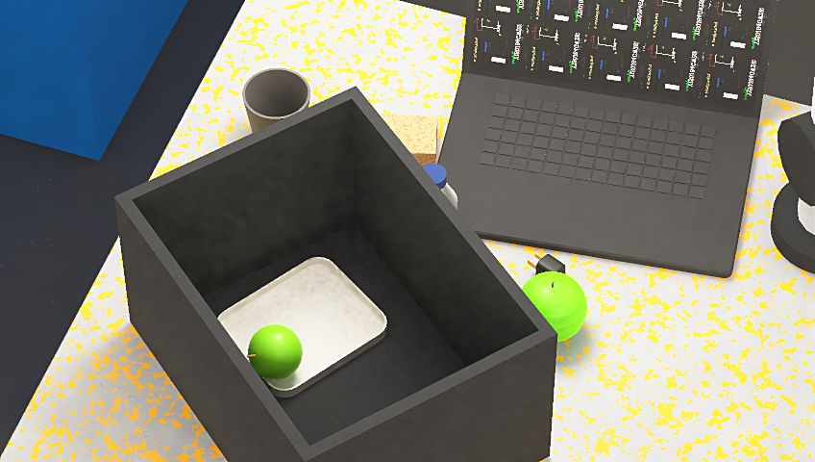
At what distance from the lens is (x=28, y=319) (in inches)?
160.45

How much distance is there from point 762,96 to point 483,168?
341mm

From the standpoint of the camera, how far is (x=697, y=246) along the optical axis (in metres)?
3.26

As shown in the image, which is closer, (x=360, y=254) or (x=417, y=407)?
(x=417, y=407)

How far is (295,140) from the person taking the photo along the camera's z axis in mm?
3122

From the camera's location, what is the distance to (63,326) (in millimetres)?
4067

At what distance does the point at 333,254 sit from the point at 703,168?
0.45m

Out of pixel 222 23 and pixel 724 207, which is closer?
pixel 724 207

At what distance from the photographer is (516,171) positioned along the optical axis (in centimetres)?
333.2

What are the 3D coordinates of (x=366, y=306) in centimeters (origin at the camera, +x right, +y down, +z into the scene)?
(-4.6, 8.5, 321.6)

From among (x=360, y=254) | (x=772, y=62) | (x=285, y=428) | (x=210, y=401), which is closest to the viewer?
(x=285, y=428)

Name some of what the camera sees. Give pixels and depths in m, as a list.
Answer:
- tray (313, 317): 3.207 m

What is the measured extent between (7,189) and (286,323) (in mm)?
1135

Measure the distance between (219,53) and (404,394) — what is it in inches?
21.92

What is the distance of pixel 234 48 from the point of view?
11.389 ft

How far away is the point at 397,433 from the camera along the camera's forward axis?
113.60 inches

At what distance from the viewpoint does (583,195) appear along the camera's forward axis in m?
3.31

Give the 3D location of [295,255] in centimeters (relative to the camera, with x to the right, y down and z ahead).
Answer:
(-12.8, 2.8, 326.6)
